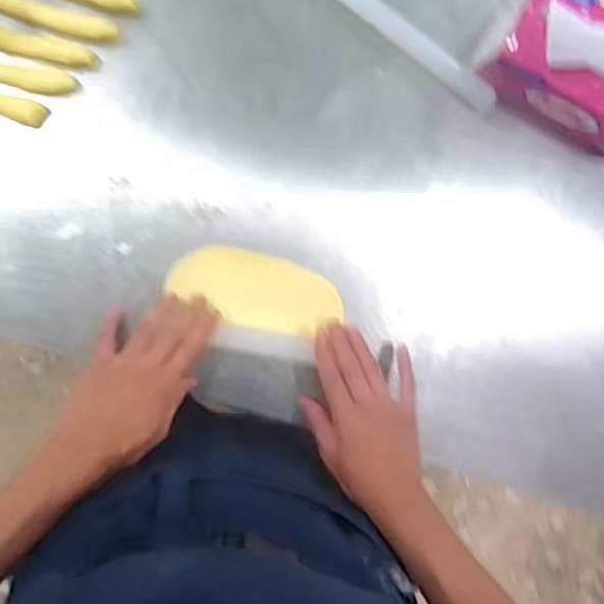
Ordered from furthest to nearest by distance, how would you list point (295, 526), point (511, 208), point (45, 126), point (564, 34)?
point (511, 208) > point (45, 126) > point (564, 34) > point (295, 526)

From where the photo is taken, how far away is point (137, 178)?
0.602 meters

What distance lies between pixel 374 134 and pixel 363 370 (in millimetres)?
235

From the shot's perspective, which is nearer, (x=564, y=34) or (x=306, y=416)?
(x=564, y=34)

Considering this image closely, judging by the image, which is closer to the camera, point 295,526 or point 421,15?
point 295,526

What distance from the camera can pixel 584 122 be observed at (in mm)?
591

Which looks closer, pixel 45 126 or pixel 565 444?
pixel 45 126

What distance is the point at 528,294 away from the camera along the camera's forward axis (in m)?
0.646

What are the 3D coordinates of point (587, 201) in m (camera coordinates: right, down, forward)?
(0.305, -0.109, 0.649)

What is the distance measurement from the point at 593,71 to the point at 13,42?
0.545m

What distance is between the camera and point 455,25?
2.014 ft

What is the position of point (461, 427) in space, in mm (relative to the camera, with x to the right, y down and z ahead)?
(162, 123, 648)

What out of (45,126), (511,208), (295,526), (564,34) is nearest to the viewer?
(295,526)

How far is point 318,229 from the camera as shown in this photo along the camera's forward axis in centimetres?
61.8

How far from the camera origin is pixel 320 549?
451mm

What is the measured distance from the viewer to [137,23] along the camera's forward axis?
0.578m

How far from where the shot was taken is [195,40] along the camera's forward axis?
58.6cm

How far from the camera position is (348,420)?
56.4 centimetres

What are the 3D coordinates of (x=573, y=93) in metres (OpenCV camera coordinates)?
(0.252, -0.194, 0.551)

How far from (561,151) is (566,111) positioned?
5.8cm

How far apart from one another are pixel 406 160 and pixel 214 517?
377mm

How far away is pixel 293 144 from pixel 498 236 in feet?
0.763

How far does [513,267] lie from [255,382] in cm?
28.9
